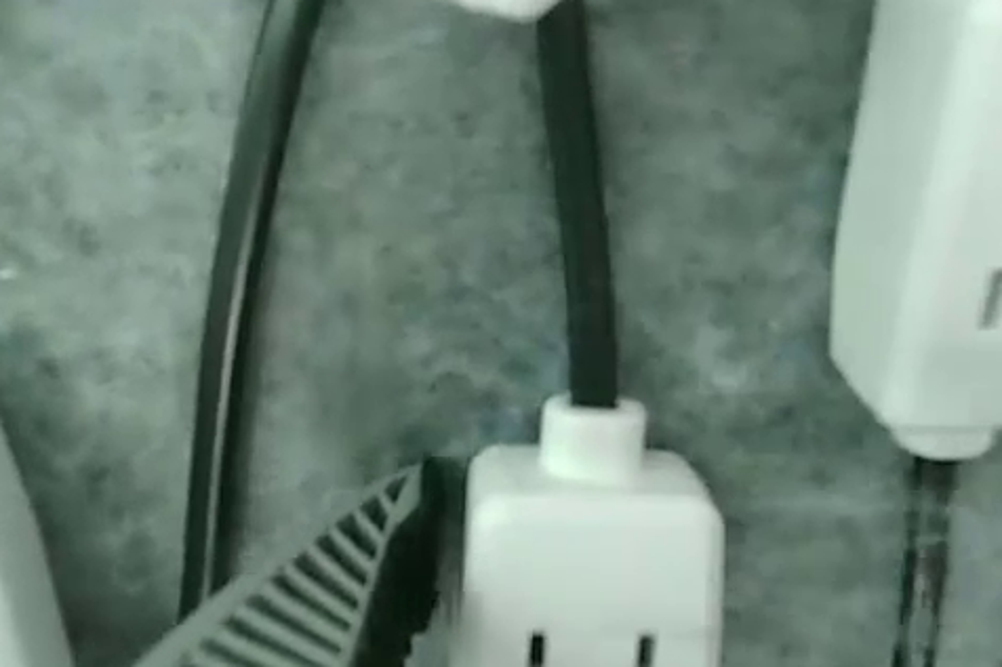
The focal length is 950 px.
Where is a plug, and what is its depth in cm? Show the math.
Pixel: (586, 636)
Endpoints: (455, 609), (720, 624)
Apparent size = sqrt((720 - 455)^2 + (624 - 609)^2) = 265 px
Actual size ≈ 2.9 cm
Depth = focal length * actual size / apparent size = 950 * 2.9 / 265 = 10.4 cm
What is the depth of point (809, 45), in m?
0.108
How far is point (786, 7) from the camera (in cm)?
10.6
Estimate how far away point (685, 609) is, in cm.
10.2
